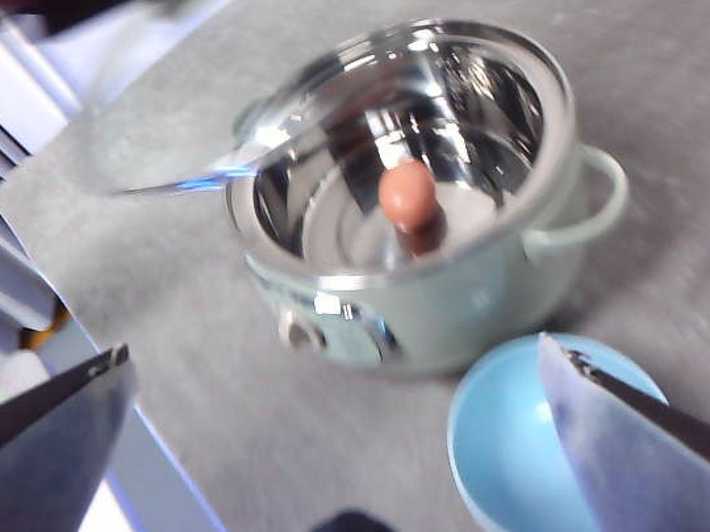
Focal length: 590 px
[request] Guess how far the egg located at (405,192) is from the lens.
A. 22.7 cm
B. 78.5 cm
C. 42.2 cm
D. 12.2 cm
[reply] C. 42.2 cm
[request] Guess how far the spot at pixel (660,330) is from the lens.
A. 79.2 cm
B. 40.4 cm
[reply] B. 40.4 cm
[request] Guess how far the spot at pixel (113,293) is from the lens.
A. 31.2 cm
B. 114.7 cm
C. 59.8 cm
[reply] C. 59.8 cm
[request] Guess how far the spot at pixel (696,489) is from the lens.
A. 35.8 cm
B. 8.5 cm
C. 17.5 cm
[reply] B. 8.5 cm
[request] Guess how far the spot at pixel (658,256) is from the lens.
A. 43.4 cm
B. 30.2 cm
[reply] A. 43.4 cm
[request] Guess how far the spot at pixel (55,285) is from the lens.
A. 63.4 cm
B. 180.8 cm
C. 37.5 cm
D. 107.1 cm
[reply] A. 63.4 cm
